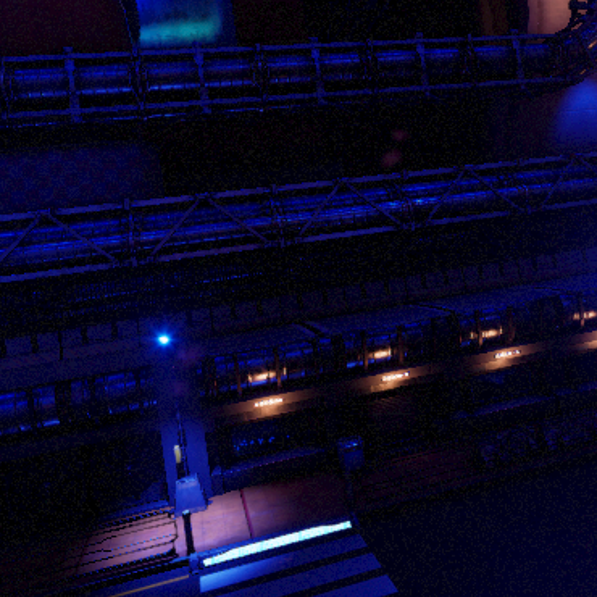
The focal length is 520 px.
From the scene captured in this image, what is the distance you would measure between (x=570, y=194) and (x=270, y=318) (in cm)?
1317

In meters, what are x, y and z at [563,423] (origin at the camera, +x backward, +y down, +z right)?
(-19.02, 4.36, 9.56)

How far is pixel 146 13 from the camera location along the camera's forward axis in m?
29.5

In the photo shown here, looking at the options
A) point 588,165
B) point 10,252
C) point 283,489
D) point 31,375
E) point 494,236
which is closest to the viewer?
point 10,252

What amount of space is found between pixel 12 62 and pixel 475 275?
20.1 meters

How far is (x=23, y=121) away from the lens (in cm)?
2014

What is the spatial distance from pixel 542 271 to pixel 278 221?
468 inches

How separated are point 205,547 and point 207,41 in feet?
89.5

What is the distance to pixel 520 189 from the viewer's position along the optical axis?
1997cm

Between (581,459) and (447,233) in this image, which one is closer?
(581,459)

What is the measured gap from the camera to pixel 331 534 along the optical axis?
52.2 feet

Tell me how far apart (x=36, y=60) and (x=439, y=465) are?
20.8m

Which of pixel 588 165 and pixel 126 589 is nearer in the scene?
pixel 126 589

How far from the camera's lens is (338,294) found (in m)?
20.1

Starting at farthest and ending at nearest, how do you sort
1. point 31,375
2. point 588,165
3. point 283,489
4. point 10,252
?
point 588,165 → point 283,489 → point 31,375 → point 10,252

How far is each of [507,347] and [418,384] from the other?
4160 mm

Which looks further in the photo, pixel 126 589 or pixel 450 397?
pixel 450 397

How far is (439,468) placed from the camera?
18.7 metres

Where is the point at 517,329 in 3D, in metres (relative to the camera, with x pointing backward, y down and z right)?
(-22.04, 1.20, 9.30)

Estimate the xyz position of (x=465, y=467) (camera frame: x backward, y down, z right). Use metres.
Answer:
(-17.70, 5.44, 5.55)

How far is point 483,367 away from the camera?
21501mm

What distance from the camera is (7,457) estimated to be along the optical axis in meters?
17.8

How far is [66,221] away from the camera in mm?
18569
